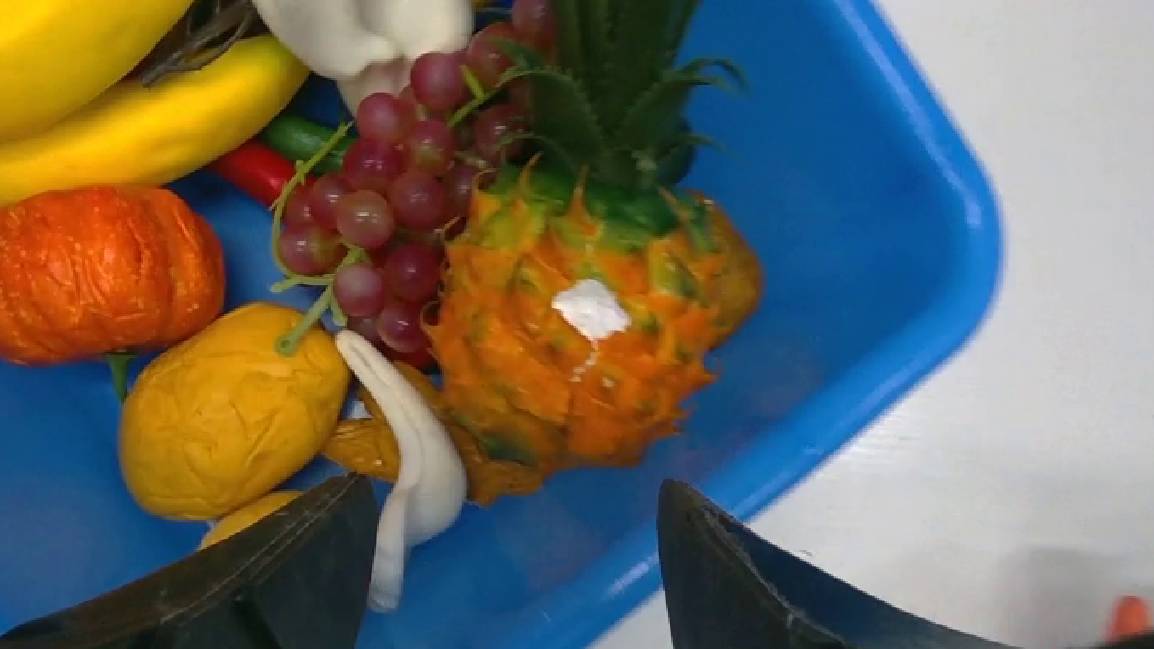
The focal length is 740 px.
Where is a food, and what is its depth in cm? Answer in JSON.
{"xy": [233, 405], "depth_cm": 24.5}
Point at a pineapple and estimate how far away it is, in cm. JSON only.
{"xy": [604, 269], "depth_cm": 21.5}
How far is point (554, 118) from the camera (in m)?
0.213
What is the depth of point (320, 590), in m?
0.116
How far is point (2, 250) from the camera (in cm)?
21.9
